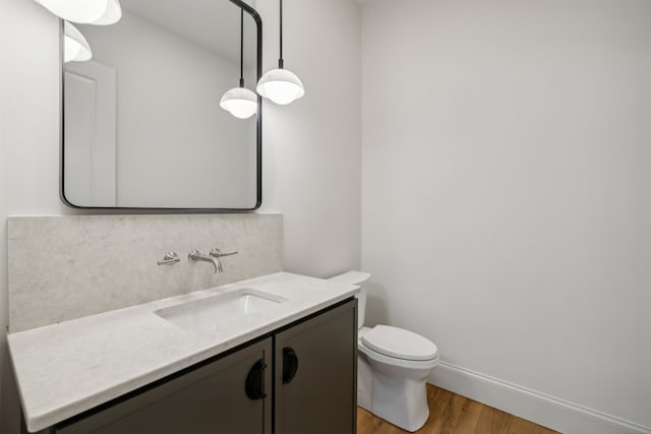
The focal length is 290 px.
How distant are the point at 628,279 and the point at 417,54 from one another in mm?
1784

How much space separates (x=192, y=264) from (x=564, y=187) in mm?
1899

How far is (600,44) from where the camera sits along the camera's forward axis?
1491 mm

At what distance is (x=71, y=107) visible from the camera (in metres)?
0.94

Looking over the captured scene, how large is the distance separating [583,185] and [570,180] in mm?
61

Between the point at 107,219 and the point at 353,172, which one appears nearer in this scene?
the point at 107,219

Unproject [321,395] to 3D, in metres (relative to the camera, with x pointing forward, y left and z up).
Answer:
(1.09, 0.01, -0.66)

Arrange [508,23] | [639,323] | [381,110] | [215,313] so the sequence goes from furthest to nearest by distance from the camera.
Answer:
[381,110], [508,23], [639,323], [215,313]

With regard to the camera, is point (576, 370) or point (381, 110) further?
point (381, 110)

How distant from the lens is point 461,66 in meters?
1.88

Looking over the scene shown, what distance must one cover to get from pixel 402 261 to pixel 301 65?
4.86ft

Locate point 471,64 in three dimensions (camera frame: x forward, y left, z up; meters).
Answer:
(1.85, -0.92, 0.96)

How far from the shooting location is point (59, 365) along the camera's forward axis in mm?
648

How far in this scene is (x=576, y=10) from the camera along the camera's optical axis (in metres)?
1.55

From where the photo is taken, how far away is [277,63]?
165 cm

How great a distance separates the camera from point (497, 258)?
1775 millimetres

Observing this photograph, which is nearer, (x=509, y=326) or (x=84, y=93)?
(x=84, y=93)

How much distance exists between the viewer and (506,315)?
1.75m

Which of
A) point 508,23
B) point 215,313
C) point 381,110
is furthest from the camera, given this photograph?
point 381,110

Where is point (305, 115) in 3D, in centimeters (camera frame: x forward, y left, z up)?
(182, 12, 63)

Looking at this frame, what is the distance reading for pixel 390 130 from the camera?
2.20m

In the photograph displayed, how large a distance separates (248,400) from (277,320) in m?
0.22

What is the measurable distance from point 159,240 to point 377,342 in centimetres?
125
